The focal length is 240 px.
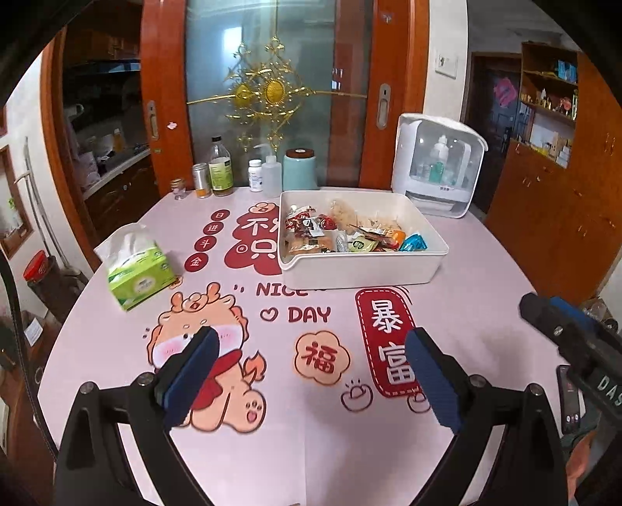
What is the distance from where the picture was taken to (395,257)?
0.381 metres

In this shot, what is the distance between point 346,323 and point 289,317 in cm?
9.3

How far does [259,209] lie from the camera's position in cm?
65.2

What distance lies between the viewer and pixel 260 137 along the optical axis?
2.334 feet

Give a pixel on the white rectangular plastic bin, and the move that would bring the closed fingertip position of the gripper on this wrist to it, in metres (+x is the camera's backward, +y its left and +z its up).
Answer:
(362, 269), offset (-0.265, -0.089, 0.026)

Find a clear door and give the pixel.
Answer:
[437,167]

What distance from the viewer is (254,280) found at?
442mm

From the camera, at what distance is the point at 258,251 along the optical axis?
509 millimetres

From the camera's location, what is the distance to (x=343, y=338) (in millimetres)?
352

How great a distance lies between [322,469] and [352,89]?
0.901 m

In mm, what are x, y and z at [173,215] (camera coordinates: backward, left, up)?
(-630, 412, 145)

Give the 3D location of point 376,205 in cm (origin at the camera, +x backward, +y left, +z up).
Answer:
(-57.8, -17.0, 14.7)

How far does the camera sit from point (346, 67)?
557mm

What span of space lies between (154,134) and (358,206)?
774mm

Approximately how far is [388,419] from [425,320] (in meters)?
0.190

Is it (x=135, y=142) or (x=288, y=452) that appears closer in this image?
(x=288, y=452)

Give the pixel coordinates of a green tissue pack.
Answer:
[138,273]

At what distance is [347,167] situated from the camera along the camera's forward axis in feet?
2.598

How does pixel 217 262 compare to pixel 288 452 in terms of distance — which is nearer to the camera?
pixel 288 452

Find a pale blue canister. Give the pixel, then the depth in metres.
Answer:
(299,169), 0.662 metres

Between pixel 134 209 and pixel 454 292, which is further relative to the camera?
pixel 134 209
